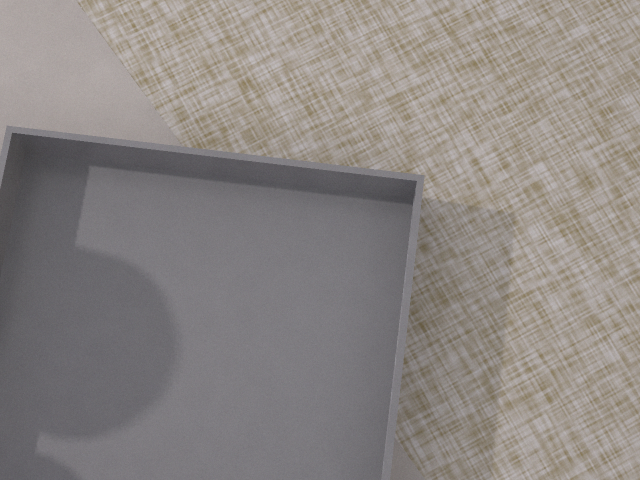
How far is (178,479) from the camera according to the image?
53.1cm

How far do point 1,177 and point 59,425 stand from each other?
0.352 ft

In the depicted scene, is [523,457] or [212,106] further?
[212,106]

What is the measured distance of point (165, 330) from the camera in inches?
21.61

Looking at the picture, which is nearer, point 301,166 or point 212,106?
point 301,166

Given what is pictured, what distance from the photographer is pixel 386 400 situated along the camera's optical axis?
53.9cm

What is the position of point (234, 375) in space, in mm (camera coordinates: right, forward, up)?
(-36, 543, -57)

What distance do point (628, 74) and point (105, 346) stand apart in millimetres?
264

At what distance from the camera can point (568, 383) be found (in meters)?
0.544

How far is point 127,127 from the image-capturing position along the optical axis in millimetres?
579

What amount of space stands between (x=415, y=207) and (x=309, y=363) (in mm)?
80

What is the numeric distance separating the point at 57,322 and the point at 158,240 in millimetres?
56

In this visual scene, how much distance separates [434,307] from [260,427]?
9.1cm

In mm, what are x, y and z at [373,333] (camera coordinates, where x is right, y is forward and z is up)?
(23, 547, -40)

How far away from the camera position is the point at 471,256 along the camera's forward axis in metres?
0.560

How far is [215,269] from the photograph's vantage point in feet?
1.825

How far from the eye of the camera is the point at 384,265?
1.824 ft

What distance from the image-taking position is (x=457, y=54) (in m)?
0.587

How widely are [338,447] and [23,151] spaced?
191 mm

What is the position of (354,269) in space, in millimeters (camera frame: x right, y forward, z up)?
(15, 555, -13)
